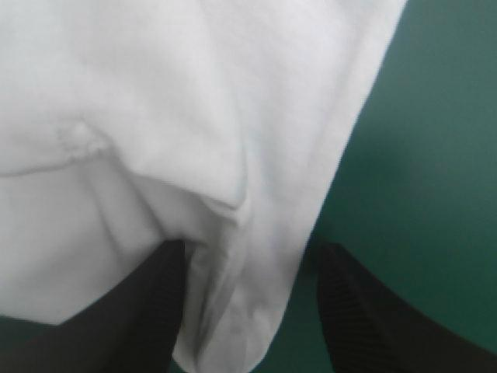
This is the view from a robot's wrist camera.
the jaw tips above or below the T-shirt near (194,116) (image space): below
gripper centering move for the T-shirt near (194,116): 1.6 centimeters left, then 5.0 centimeters up
